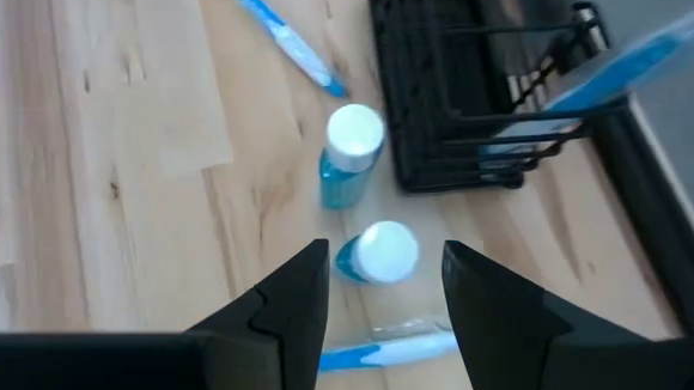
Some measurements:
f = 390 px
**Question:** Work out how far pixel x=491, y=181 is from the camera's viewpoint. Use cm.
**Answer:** ~22.8cm.

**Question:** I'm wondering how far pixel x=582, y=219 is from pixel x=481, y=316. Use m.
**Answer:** ~0.200m.

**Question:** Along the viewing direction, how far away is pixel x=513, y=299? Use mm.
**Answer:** ~70mm.

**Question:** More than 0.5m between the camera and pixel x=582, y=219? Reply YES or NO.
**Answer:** NO.

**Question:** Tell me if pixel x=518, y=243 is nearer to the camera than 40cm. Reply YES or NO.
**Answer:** YES.

